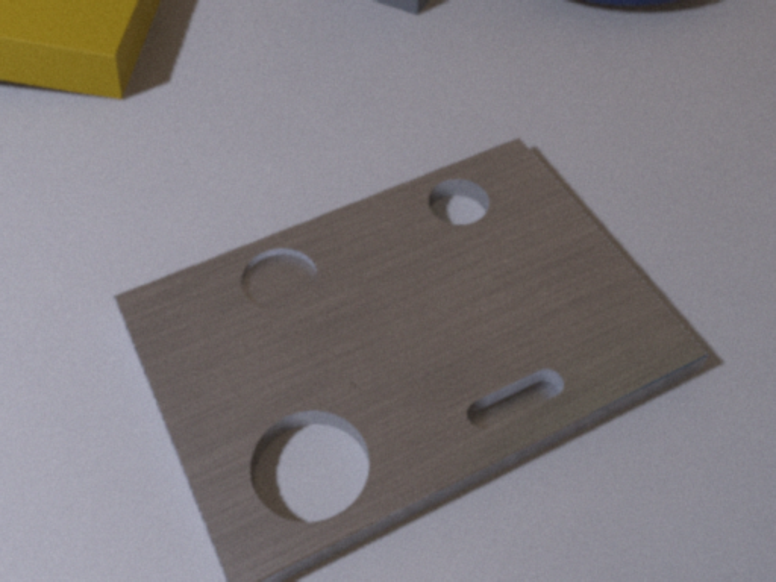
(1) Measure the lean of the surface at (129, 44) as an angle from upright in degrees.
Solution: 8
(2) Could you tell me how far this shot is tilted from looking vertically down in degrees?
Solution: 36
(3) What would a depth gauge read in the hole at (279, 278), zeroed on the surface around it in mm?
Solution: 3
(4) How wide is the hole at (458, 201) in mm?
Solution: 22
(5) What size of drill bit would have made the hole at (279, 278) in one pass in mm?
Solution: 26
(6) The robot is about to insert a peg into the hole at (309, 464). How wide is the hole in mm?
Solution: 35
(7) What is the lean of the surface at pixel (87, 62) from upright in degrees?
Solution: 0
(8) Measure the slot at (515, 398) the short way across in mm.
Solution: 10
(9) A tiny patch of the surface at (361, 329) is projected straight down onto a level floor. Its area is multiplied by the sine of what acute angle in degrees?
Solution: 90
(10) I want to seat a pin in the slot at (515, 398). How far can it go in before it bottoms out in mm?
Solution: 8
